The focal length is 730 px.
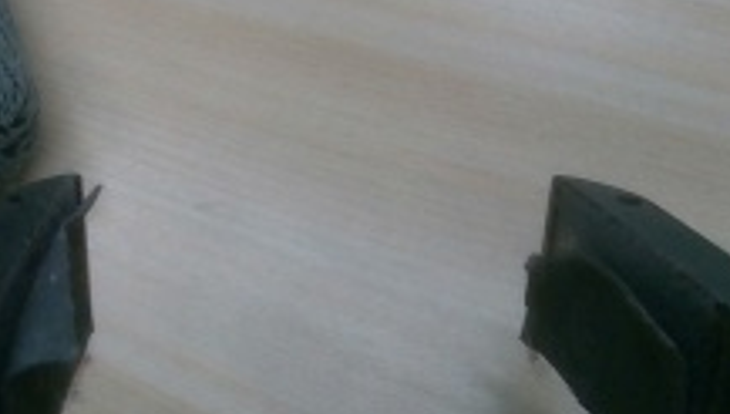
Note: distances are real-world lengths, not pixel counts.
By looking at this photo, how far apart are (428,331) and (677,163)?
55 millimetres

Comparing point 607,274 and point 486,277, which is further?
point 486,277

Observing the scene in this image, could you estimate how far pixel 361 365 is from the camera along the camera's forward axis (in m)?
0.126

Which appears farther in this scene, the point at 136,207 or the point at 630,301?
the point at 136,207

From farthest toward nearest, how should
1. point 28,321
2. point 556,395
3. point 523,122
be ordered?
1. point 523,122
2. point 556,395
3. point 28,321

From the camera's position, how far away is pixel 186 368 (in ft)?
0.413

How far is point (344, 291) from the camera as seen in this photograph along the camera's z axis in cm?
13.2

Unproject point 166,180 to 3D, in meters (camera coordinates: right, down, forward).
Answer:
(-0.040, -0.005, 0.144)

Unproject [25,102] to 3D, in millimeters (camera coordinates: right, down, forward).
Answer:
(-70, -21, 141)

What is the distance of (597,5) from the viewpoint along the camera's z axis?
0.525 feet

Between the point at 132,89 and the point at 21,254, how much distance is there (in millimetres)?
91

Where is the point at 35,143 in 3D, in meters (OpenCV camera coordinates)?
(-0.072, -0.014, 0.150)

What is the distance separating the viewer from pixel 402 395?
12.3 centimetres

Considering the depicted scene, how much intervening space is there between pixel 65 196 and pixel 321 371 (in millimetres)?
57

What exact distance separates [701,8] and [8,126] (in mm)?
142

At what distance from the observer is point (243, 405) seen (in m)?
0.123

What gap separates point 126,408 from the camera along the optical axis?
4.83 inches

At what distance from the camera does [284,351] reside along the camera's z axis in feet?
0.416

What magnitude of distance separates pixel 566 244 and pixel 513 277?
0.040 m

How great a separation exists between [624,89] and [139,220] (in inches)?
3.84

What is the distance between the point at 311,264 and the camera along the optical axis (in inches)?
5.29

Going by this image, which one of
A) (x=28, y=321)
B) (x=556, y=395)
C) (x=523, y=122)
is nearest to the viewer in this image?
(x=28, y=321)

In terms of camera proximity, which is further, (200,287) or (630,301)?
(200,287)
